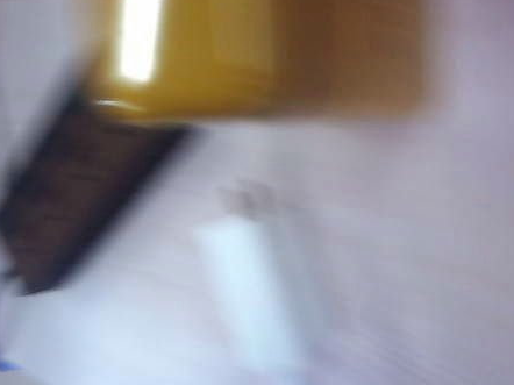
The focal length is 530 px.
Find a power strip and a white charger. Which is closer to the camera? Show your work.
Power strip: pixel (78, 202), depth: about 32.0 cm
White charger: pixel (245, 296), depth: about 28.8 cm
Depths: 28.8 < 32.0
Answer: white charger
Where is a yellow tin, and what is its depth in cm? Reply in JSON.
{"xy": [263, 23], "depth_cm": 12.2}
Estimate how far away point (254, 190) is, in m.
0.277
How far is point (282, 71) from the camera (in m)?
0.130
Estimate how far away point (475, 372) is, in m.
0.222
